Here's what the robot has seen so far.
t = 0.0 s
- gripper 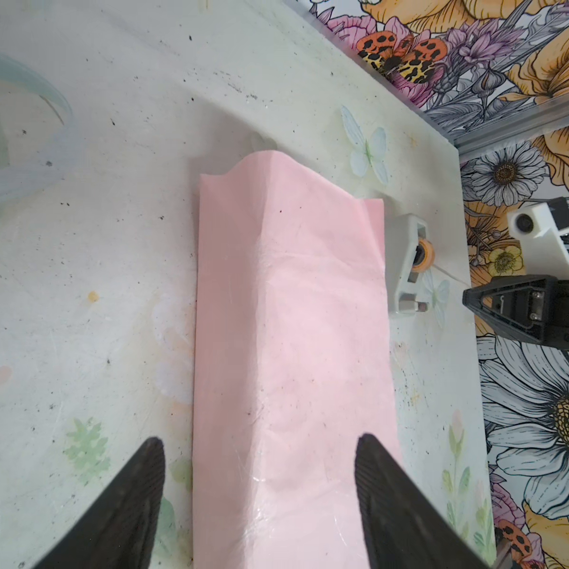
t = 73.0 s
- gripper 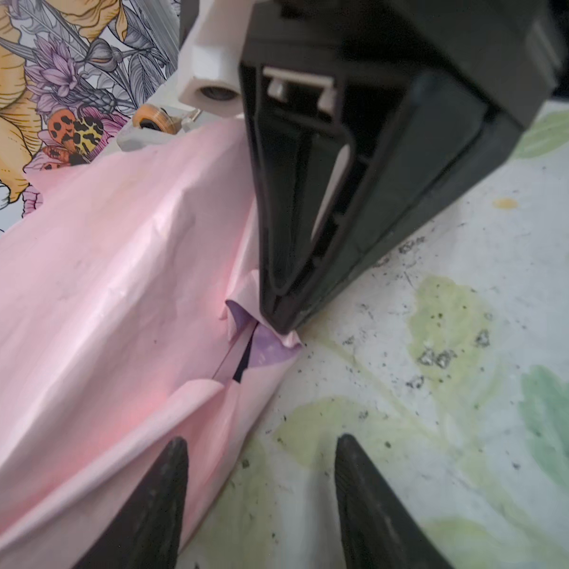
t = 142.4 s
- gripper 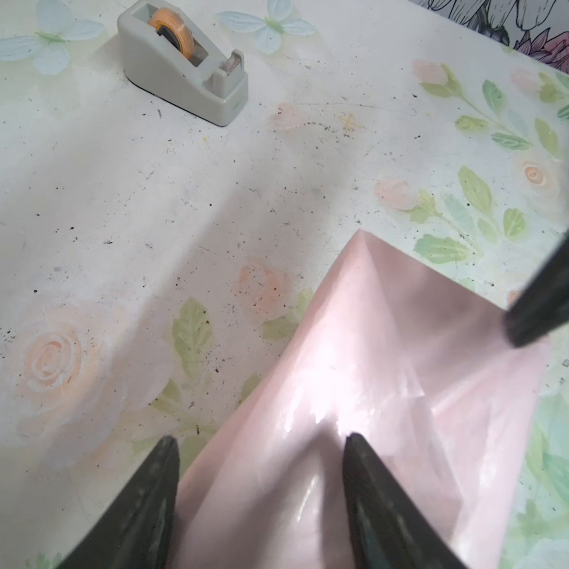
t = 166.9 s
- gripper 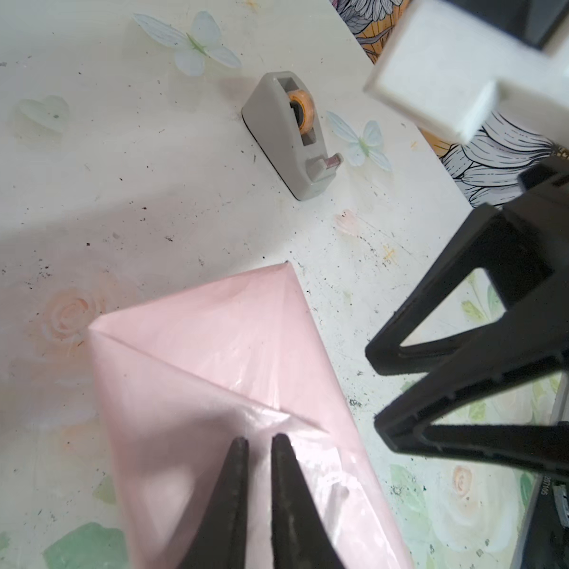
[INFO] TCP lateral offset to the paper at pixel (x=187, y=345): 2.3 cm to the left.
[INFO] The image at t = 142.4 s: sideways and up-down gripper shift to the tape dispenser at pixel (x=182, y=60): 6.6 cm to the left and 11.9 cm up.
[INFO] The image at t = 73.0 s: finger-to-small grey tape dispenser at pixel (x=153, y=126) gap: 30.0 cm.
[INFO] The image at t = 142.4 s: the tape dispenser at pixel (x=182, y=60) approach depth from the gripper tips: 27.1 cm.
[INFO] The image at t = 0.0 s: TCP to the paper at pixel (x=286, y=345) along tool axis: 9.2 cm.
